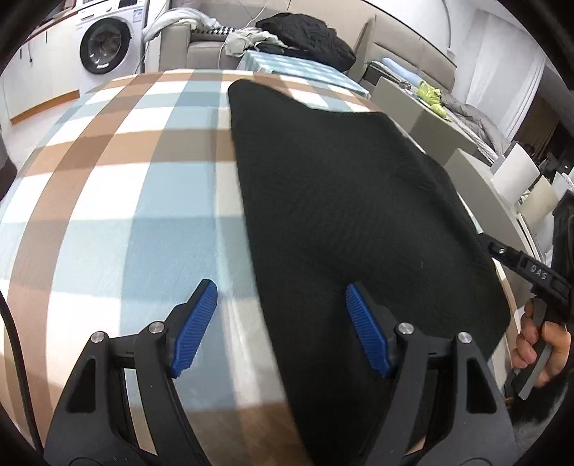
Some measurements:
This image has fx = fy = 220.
(1) Give me the direct distance from the spot at pixel (343, 303) to the spot at pixel (329, 369).
a. 1.7 inches b. 3.0 inches
Solution: a
(2) Kindly provide the distance between the spot at pixel (115, 336) and the spot at pixel (383, 322).
a. 5.9 inches b. 26.9 inches c. 12.6 inches d. 2.8 inches
Solution: a
(3) Is the spot at pixel (115, 336) at less than 2 inches from the camera?
a. Yes b. No
Solution: b
